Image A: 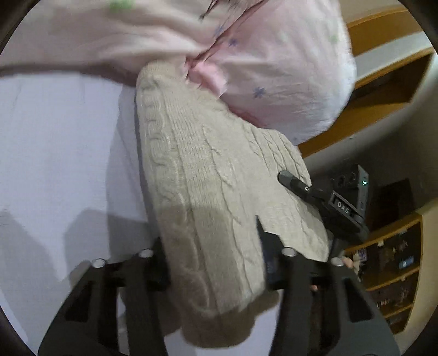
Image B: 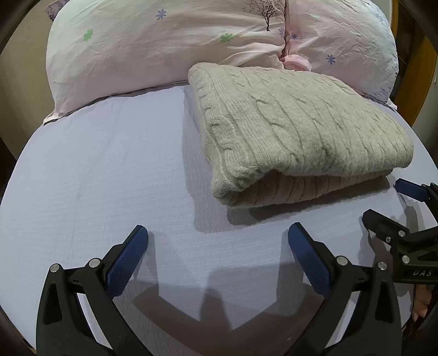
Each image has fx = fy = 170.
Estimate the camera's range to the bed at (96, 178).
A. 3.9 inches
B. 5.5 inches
B.
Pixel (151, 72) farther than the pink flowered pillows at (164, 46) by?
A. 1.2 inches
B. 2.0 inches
A.
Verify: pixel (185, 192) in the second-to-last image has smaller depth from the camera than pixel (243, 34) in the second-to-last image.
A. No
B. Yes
B.
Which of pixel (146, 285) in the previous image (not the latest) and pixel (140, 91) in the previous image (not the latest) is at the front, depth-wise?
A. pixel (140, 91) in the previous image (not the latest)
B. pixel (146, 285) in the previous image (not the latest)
B.
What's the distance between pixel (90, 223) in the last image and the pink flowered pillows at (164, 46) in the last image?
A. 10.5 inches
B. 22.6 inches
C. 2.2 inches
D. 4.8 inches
A.
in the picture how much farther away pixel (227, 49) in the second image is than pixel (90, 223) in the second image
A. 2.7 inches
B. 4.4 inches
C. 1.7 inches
B.
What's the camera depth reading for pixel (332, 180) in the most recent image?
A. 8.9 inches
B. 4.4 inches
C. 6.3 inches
B.
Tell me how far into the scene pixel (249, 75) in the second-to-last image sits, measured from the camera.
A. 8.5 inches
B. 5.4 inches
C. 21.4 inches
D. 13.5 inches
A.
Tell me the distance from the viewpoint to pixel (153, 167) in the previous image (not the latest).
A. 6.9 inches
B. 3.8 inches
B.
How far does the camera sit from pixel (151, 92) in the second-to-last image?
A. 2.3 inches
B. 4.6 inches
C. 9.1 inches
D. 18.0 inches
B.
